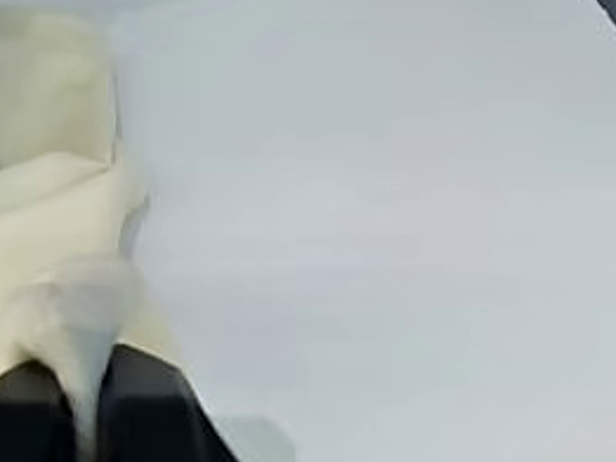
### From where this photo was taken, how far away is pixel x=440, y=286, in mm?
The distance from the camera to pixel x=440, y=286 is 236 millimetres.

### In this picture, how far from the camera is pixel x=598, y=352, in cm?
The distance between the lens and pixel x=598, y=352 is 22.4 centimetres.

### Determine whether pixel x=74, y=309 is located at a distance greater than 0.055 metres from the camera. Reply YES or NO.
YES

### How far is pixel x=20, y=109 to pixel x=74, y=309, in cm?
The distance of pixel x=20, y=109 from pixel x=74, y=309 is about 19.9 centimetres.

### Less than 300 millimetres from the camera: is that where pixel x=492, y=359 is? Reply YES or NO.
YES

